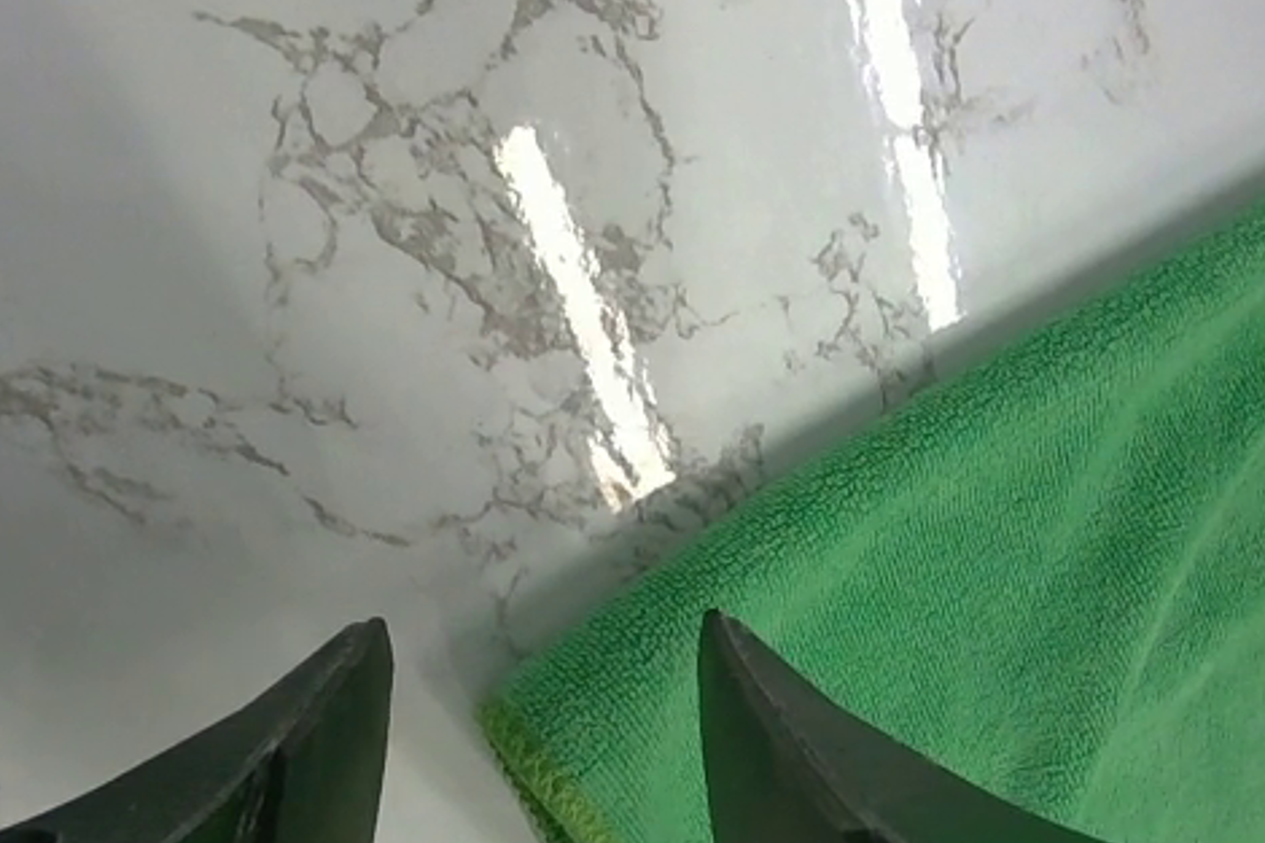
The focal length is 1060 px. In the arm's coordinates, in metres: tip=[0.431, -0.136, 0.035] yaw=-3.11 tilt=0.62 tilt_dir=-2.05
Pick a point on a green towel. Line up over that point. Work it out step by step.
Green towel: at (1094, 575)
Going straight down, the gripper lands at: (492, 574)
Offset right in the picture ≈ 0.120 m
Offset up in the picture ≈ -0.015 m
Picture right, in the arm's axes = (cos(yaw), sin(yaw)) = (cos(-3.11), sin(-3.11)) = (-1.000, -0.032)
Picture up, in the arm's axes = (-sin(yaw), cos(yaw)) = (0.032, -1.000)
Move = offset right * picture right + offset up * picture up = 0.120 * (-1.000, -0.032) + (-0.015) * (0.032, -1.000) = (-0.120, 0.011) m
New position = tip + move = (0.431, -0.136) + (-0.120, 0.011) = (0.311, -0.125) m
Distance to move = sqrt((-0.120)^2 + 0.011^2) = 0.121 m
Lined up already (within 0.02 m)? 0.121 >= 0.02, so no
